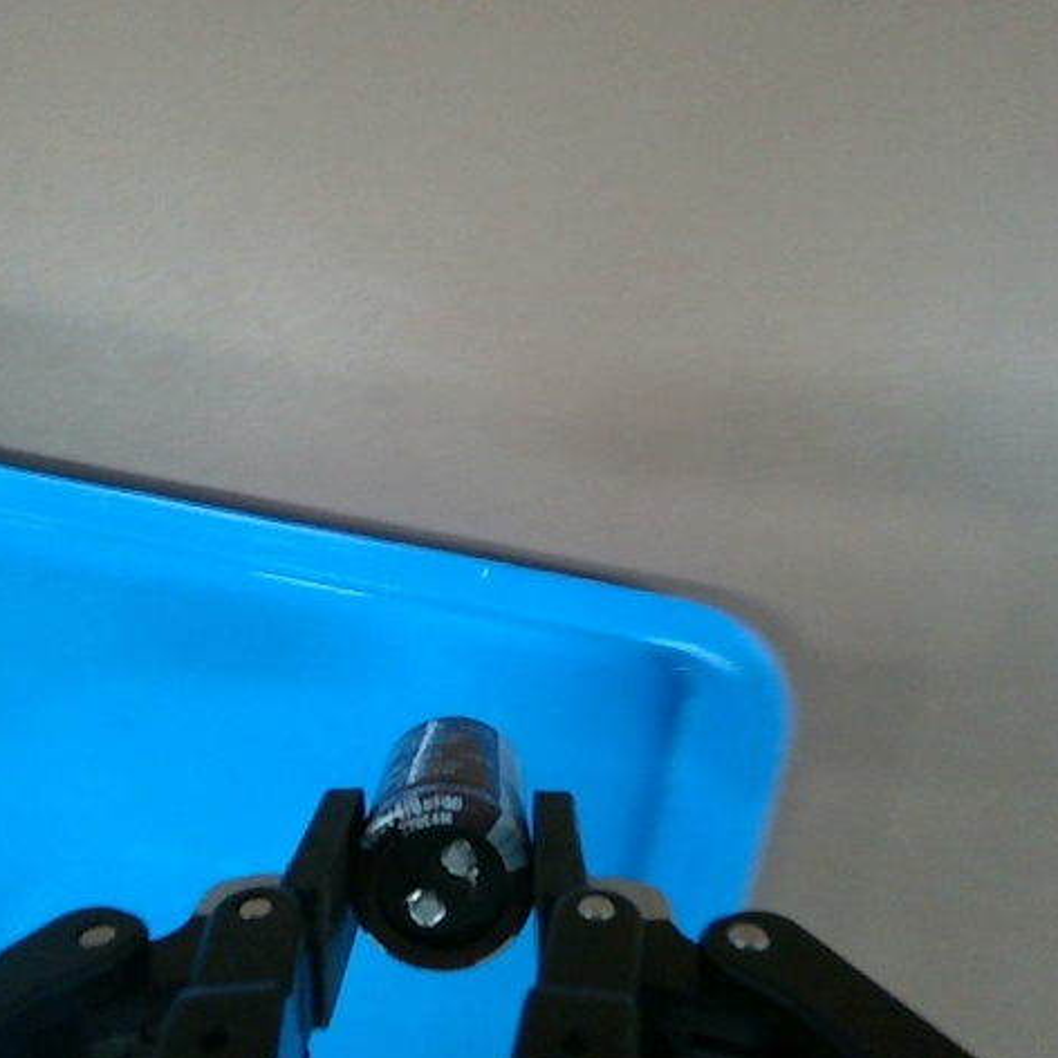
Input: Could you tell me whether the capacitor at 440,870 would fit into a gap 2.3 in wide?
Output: yes
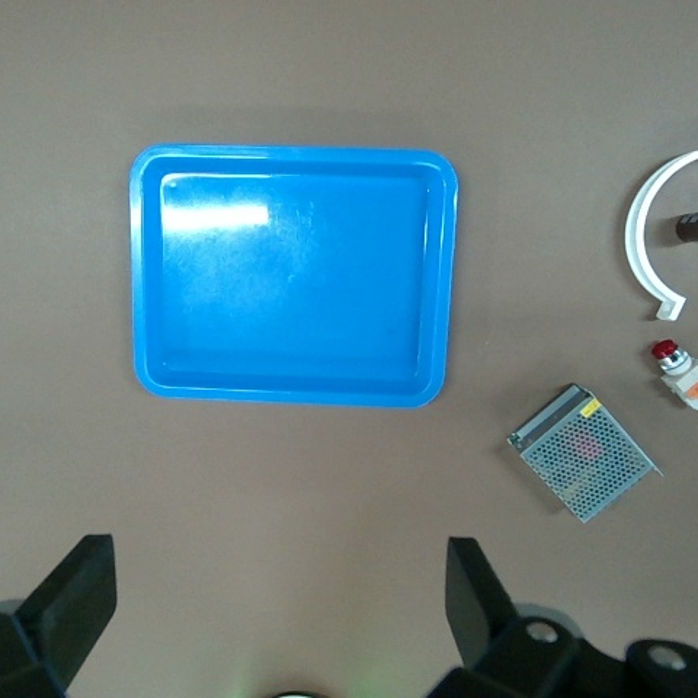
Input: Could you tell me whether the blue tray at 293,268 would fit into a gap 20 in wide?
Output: yes
